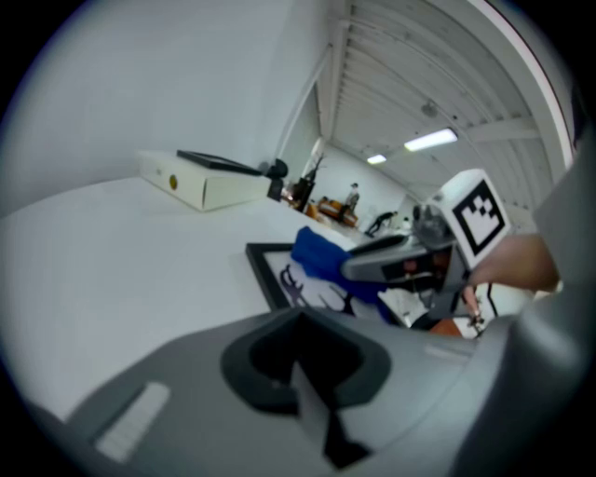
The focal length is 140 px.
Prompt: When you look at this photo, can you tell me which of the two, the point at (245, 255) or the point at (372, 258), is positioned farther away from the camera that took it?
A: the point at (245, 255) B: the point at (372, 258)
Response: A

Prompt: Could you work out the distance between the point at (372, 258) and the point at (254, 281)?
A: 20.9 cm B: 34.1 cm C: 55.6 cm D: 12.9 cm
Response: D

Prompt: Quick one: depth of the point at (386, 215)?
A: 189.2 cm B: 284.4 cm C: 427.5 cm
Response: C

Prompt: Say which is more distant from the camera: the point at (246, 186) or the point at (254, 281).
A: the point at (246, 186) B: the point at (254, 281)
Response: A

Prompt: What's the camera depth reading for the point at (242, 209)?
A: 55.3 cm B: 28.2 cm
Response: B

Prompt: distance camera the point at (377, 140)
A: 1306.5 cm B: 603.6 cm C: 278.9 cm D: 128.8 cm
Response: C

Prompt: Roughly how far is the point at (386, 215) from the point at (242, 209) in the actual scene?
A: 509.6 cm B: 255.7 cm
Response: A

